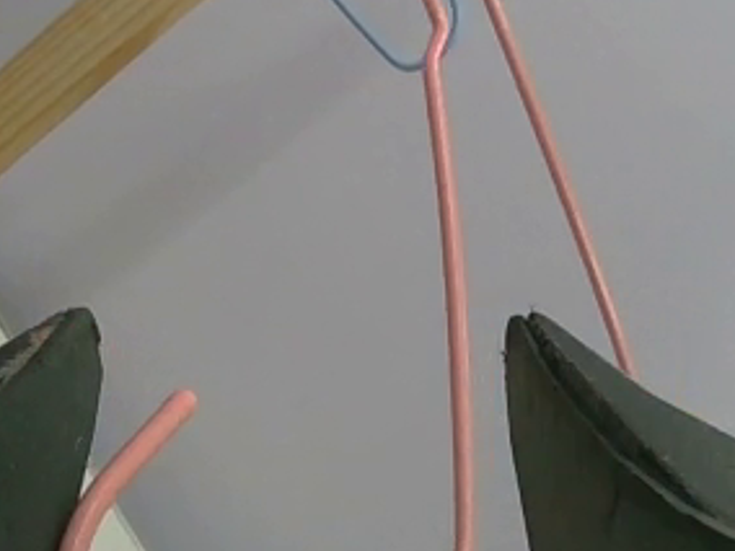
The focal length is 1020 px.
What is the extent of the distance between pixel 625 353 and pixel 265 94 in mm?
355

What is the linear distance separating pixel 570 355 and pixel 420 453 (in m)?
0.678

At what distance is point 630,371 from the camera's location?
2.505 feet

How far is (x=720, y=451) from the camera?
0.314 ft

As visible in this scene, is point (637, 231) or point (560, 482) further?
point (637, 231)

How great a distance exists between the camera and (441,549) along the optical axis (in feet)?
2.555

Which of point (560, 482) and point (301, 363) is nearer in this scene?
point (560, 482)

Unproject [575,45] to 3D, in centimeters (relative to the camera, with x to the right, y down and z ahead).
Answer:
(16.4, -18.1, 79.5)

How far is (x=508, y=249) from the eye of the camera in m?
0.790

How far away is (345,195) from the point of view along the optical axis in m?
0.822

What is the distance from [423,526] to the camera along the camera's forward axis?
0.784 meters

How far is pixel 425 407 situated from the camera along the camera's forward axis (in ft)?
2.599

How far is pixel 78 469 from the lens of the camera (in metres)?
0.138

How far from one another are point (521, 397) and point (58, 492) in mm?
61

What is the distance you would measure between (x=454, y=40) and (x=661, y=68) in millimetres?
163

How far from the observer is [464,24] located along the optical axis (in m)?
0.815

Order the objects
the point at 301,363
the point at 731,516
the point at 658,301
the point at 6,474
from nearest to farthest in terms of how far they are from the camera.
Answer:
the point at 731,516 → the point at 6,474 → the point at 658,301 → the point at 301,363

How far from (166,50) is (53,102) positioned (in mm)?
323

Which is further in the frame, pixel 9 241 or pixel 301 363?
pixel 9 241

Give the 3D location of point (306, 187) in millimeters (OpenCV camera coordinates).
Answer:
(-50, -72, 829)

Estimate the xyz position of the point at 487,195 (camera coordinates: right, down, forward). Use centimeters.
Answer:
(9.4, -6.3, 79.8)

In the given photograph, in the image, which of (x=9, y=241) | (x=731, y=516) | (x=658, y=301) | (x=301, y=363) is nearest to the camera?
(x=731, y=516)

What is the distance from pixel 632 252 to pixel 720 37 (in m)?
0.178
